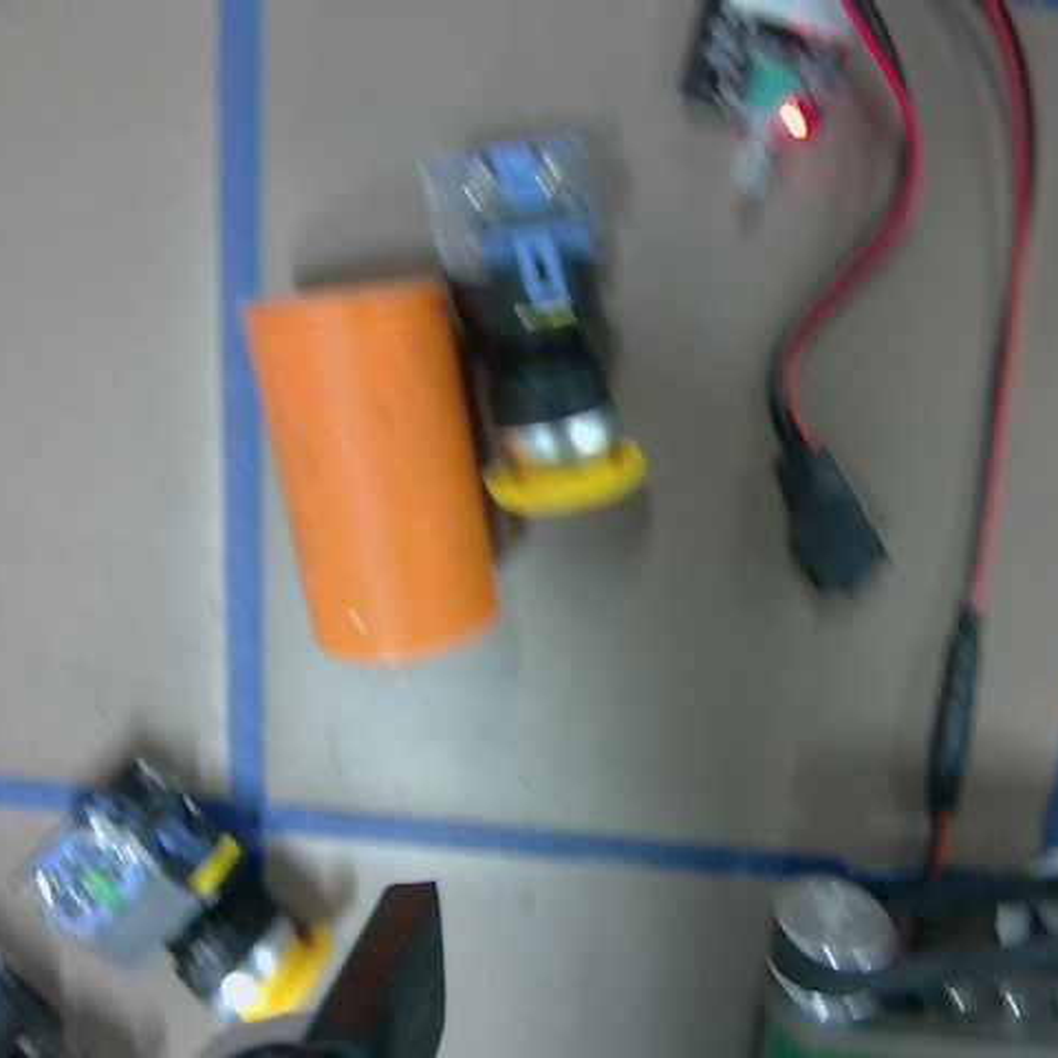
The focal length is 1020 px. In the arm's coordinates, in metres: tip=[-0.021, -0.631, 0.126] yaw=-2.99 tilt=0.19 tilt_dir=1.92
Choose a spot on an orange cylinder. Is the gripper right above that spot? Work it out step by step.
Orange cylinder: at (353, 362)
Where the gripper would land: (691, 604)
Error right in the picture ≈ -0.075 m
Error up in the picture ≈ 0.074 m
Picture right, in the arm's axes = (cos(yaw), sin(yaw)) = (cos(-2.99), sin(-2.99)) = (-0.989, -0.151)
Picture up, in the arm's axes = (-sin(yaw), cos(yaw)) = (0.151, -0.989)
Move = error right × picture right + error up × picture up = -0.075 × (-0.989, -0.151) + 0.074 × (0.151, -0.989) = (0.085, -0.062) m
Target = tip + move = (-0.021, -0.631) + (0.085, -0.062) = (0.064, -0.693) m
Distance to move = √(0.085² + (-0.062)²) = 0.105 m
Lined up (within 0.02 m)? 0.105 ≥ 0.02, so no
